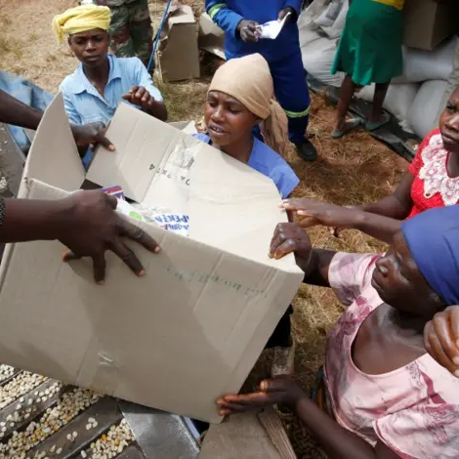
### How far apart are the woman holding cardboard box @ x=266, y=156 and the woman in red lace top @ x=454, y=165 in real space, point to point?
0.54 m

